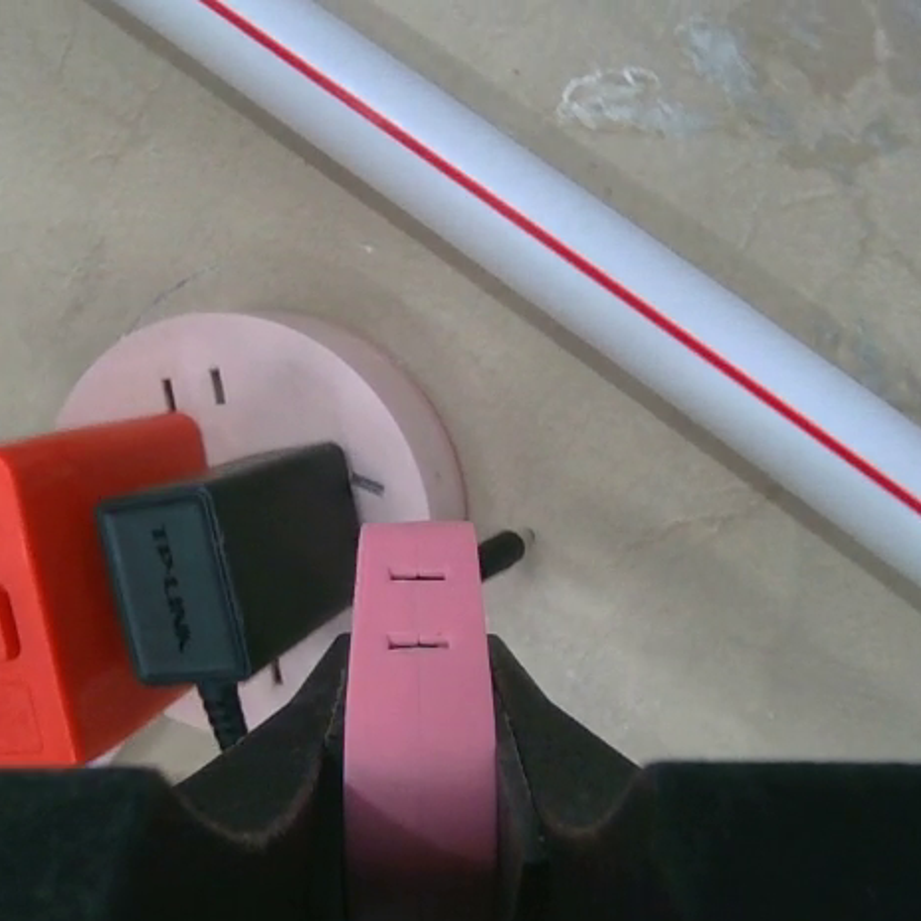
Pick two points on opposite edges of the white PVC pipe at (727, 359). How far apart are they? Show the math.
Actual size ≈ 2.3 cm
Edge pixels: (689, 412), (759, 316)
Size in pixels = √((759 − 689)² + (412 − 316)²) = 119 px
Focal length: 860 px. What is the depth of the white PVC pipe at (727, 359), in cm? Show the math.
Distance = focal length × actual size / size in pixels = 860 × 2.3 / 119 = 16.6 cm
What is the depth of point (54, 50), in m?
0.221
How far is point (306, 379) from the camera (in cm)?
18.6
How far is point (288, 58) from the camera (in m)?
0.179
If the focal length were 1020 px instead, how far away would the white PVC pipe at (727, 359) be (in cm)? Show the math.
Distance = focal length × actual size / size in pixels = 1020 × 2.3 / 119 = 19.7 cm
